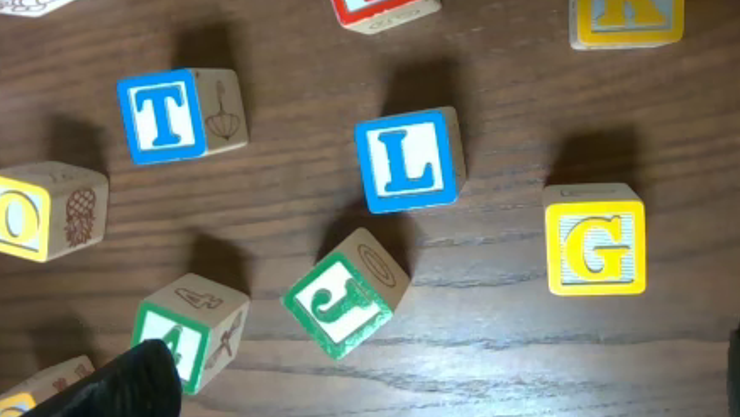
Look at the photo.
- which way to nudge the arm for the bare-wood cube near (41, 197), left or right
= left
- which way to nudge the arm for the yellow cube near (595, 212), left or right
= right
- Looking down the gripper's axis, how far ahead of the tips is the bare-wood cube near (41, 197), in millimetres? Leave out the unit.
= 107
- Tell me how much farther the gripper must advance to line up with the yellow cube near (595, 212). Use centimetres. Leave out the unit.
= 7.8
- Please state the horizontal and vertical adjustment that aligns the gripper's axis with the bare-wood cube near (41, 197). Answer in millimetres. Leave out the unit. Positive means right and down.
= -148, 23
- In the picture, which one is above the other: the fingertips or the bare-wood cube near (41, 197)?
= the bare-wood cube near (41, 197)
